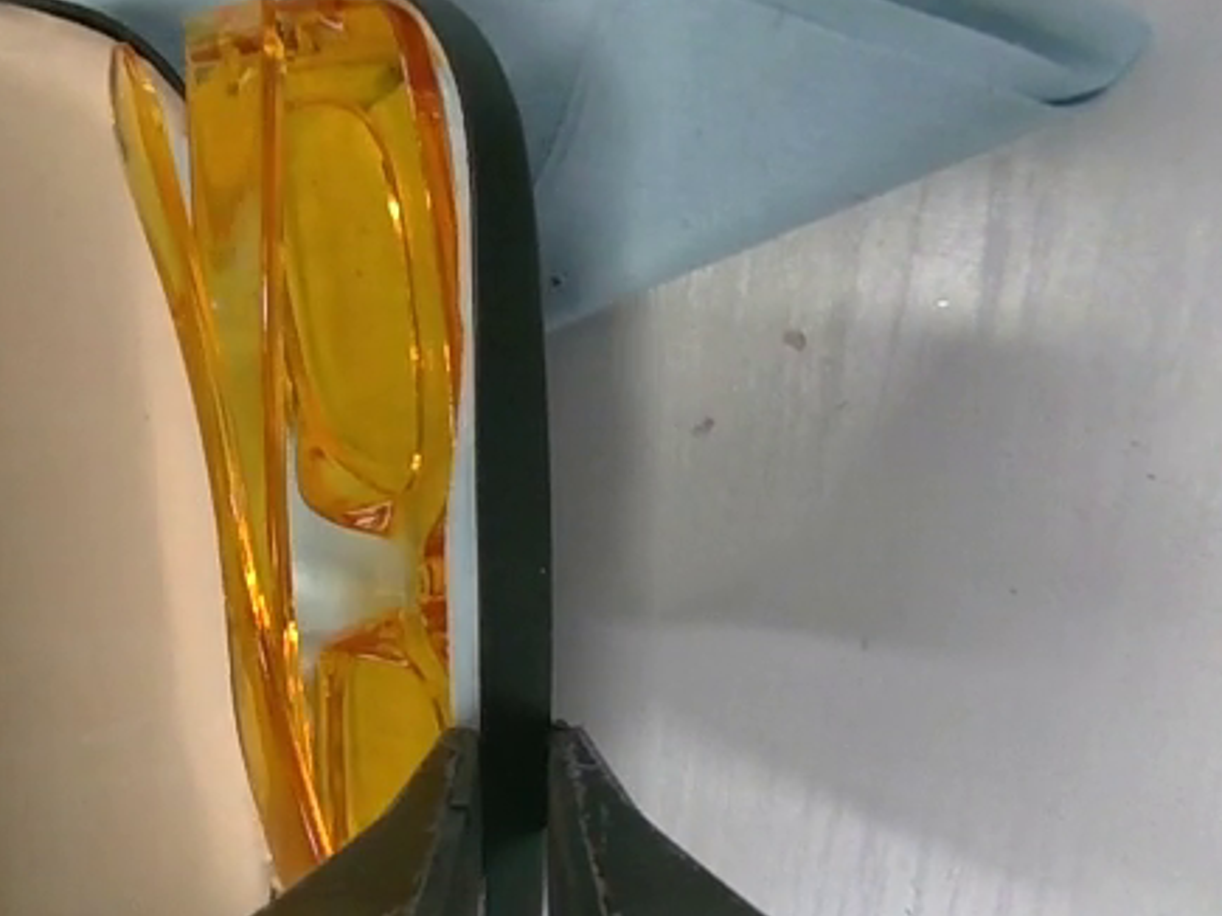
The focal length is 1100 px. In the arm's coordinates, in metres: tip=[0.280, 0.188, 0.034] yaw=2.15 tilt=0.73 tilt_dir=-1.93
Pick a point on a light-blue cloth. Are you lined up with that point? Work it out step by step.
Light-blue cloth: at (720, 85)
Where the gripper would land if lowered straight down: (515, 751)
Gap right in the image: about 0.019 m
Gap up in the image: about 0.083 m
Image right, in the arm's axes = (cos(yaw), sin(yaw)) = (cos(2.15), sin(2.15)) = (-0.547, 0.837)
Image up, in the arm's axes = (-sin(yaw), cos(yaw)) = (-0.837, -0.547)
Move = gap right * image right + gap up * image up = 0.019 * (-0.547, 0.837) + 0.083 * (-0.837, -0.547) = (-0.080, -0.029) m
New position = tip + move = (0.280, 0.188) + (-0.080, -0.029) = (0.200, 0.159) m
Distance to move = sqrt((-0.080)^2 + (-0.029)^2) = 0.085 m
Lined up (within 0.02 m)? 0.085 >= 0.02, so no
